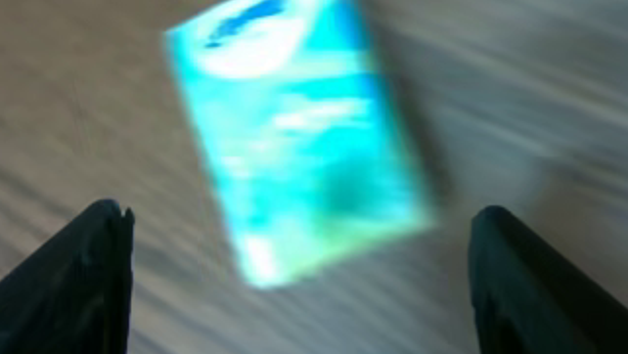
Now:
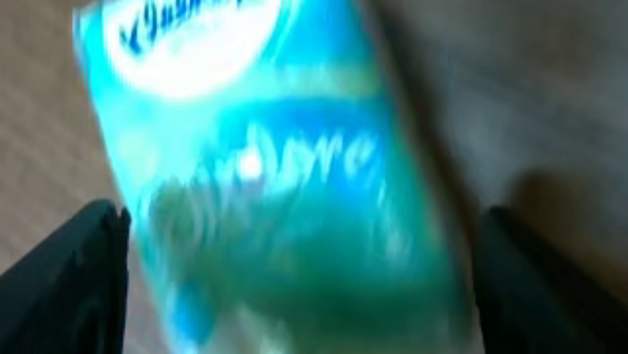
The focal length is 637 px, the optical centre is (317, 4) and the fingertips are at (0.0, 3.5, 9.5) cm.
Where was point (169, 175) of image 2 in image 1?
[233, 129]
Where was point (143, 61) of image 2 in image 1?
[215, 59]
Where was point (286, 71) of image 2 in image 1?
[311, 60]
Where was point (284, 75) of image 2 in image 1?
[310, 63]
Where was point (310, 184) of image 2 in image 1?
[324, 130]
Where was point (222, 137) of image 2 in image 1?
[269, 105]
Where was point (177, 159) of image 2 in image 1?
[238, 119]
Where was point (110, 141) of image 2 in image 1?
[197, 110]
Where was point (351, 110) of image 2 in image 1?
[351, 83]
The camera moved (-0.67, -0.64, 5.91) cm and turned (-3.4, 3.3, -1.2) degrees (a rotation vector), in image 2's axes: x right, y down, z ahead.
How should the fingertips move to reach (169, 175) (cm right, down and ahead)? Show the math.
Same point in image 1: (233, 129)
Lens distortion: small
With the camera's turn undone = (233, 129) rotated by (3.4, -3.3, 1.2) degrees = (194, 89)
Shift in y = 89 - 175 = -86 px
Pixels from centre = 89 - 4 = 85 px
Depth = (focal length × move down - pixels from centre × move ahead) / shift = (637 × (-0.64) - 85 × 5.91) / (-86) = (-407.68 - 502.35) / (-86) = -910.03 / (-86) = 10.6 cm
Right of the camera = (x - centre x) × depth / focal length = (169 - 317) × 10.6 / 637 = -2.5 cm
Down from the camera = (y - centre y) × depth / focal length = (175 - 4) × 10.6 / 637 = 2.8 cm
Offset = (right, down, depth) - fingertips = (-2.5, 2.8, 10.6) - (0.0, 3.5, 9.5) = (-2.5, -0.7, 1.1) cm
Between the fingers? maybe
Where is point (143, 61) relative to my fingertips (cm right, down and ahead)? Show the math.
Same point in image 1: (215, 59)
Lens distortion: small
With the camera's turn undone = (215, 59) rotated by (3.4, -3.3, 1.2) degrees = (177, 19)
Shift in y = 19 - 61 = -42 px
Pixels from centre = 19 - 4 = 15 px
Depth = (focal length × move down - pixels from centre × move ahead) / shift = (637 × (-0.64) - 15 × 5.91) / (-42) = (-407.68 - 88.65) / (-42) = -496.33 / (-42) = 11.8 cm
Right of the camera = (x - centre x) × depth / focal length = (143 - 317) × 11.8 / 637 = -3.2 cm
Down from the camera = (y - centre y) × depth / focal length = (61 - 4) × 11.8 / 637 = 1.1 cm
Offset = (right, down, depth) - fingertips = (-3.2, 1.1, 11.8) - (0.0, 3.5, 9.5) = (-3.2, -2.4, 2.3) cm
Between the fingers? no
